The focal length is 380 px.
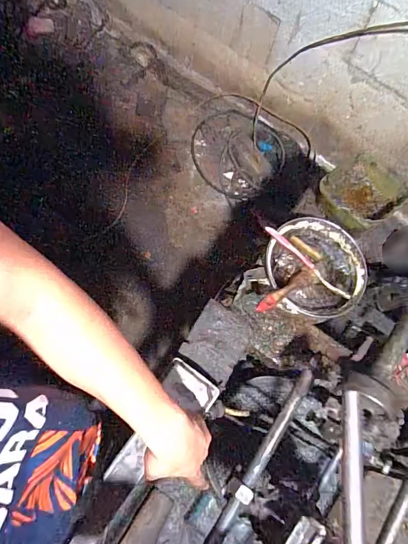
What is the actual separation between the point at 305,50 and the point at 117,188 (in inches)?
33.57

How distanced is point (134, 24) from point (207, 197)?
2.920 feet

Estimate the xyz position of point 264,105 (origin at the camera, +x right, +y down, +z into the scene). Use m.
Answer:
(0.244, -0.666, 1.530)

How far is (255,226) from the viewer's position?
5.091ft

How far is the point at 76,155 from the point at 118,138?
0.205 metres

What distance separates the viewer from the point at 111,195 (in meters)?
1.548

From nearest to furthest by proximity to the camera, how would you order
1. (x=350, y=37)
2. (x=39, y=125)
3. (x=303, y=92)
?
1. (x=350, y=37)
2. (x=303, y=92)
3. (x=39, y=125)

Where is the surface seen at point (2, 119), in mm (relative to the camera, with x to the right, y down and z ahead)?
(-765, -580, 1452)

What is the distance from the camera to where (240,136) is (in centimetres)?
159.9

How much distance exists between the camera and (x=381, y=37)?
1.090 meters

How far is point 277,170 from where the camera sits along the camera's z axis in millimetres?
1543

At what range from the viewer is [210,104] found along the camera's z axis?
1.651 m

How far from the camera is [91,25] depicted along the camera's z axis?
6.063ft

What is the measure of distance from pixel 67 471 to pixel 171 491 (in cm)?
63.7

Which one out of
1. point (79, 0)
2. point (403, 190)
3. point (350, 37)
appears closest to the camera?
point (403, 190)

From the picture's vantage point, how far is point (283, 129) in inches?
61.73

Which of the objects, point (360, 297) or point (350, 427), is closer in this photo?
point (350, 427)

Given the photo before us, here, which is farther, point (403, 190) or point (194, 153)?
point (194, 153)

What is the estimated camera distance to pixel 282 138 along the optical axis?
1592mm

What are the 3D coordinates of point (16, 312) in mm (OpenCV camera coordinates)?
(-157, 34, 320)

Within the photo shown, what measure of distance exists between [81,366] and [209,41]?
1.566 m

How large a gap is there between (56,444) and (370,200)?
70.4 cm

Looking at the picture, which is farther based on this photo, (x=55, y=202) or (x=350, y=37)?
(x=55, y=202)
